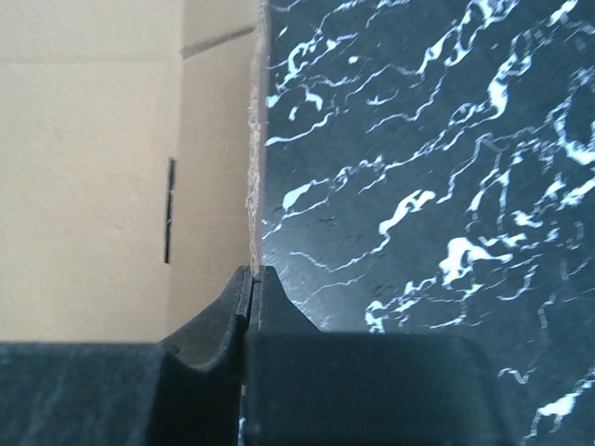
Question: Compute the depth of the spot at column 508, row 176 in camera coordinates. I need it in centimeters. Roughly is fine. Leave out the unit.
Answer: 32

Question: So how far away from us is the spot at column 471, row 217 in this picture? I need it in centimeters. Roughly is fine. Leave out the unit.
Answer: 31

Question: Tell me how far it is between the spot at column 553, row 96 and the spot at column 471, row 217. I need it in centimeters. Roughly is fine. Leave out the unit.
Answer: 13

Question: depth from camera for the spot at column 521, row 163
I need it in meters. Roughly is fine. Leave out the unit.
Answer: 0.33

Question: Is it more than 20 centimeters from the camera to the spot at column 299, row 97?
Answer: yes

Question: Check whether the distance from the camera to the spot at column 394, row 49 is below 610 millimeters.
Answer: yes

